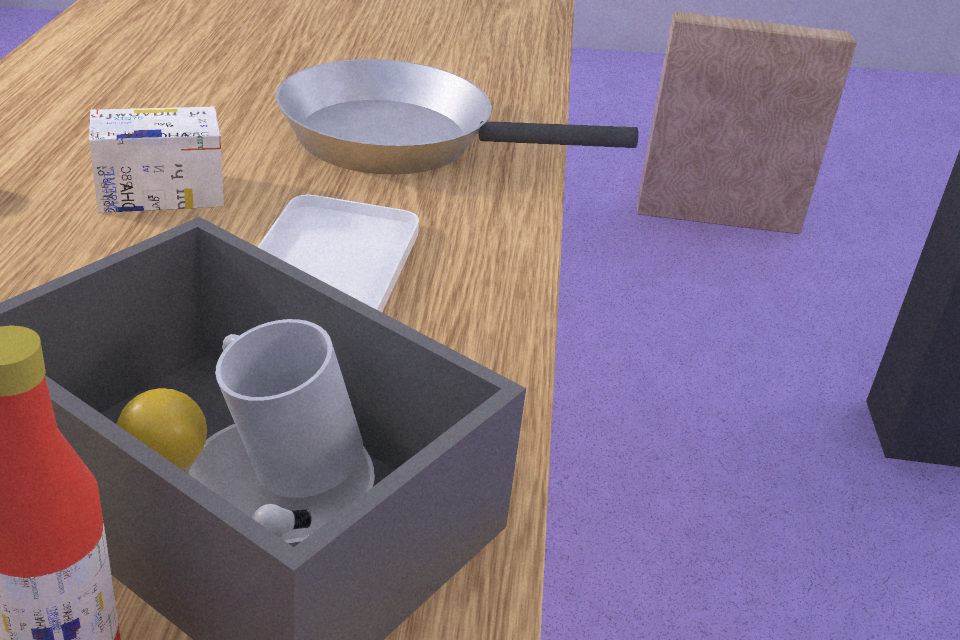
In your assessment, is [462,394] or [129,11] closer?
[462,394]

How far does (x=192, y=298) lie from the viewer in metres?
0.818

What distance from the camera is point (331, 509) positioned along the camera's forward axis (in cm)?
72.3

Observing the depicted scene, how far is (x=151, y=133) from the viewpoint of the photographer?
3.311 feet

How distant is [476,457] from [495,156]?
623 mm

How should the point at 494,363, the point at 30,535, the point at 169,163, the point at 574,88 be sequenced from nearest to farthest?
the point at 30,535, the point at 494,363, the point at 169,163, the point at 574,88

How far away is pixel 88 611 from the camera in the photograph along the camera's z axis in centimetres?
54.9

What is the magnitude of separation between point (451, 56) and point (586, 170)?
1420 millimetres

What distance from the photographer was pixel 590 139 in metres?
1.136

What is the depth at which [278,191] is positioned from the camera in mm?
1098

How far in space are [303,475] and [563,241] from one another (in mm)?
1875

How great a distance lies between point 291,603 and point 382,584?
0.082 metres

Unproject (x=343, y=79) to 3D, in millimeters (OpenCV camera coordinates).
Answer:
(-163, -287, 1287)

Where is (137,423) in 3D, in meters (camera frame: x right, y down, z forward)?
(-0.213, 0.064, 0.671)

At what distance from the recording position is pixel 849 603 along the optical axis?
1.664 meters

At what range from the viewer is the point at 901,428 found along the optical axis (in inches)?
75.60

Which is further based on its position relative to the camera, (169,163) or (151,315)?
(169,163)
